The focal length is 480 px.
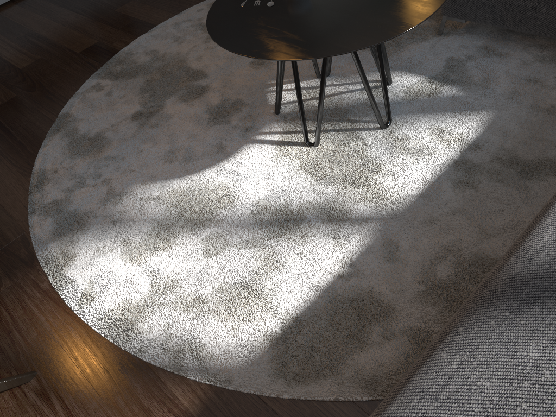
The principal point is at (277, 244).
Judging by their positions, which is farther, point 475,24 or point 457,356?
point 475,24

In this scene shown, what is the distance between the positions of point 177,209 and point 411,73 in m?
1.16

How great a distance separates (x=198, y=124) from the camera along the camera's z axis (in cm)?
213

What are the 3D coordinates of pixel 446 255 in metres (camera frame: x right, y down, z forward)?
(0.50, 0.03, 1.43)

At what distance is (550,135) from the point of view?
5.46 ft

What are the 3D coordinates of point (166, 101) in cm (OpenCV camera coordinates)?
(-53, -69, 230)

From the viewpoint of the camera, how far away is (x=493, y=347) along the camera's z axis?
2.61 ft

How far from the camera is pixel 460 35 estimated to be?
219 centimetres

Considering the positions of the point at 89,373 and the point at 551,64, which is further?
the point at 551,64

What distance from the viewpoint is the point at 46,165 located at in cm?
216

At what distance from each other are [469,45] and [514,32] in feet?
0.67

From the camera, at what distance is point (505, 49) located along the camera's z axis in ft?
6.72

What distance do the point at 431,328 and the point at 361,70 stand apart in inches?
36.9

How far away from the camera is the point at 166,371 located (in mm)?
1372

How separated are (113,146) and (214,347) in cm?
120

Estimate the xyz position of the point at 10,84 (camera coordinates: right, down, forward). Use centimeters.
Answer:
(-155, -93, 279)

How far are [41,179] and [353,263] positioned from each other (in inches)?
57.0

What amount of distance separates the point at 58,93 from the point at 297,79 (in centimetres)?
154

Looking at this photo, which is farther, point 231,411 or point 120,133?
point 120,133

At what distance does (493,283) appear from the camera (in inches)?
35.3

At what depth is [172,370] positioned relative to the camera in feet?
4.47

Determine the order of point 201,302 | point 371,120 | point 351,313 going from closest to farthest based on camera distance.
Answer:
point 351,313
point 201,302
point 371,120

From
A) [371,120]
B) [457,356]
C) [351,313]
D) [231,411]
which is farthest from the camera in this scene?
[371,120]
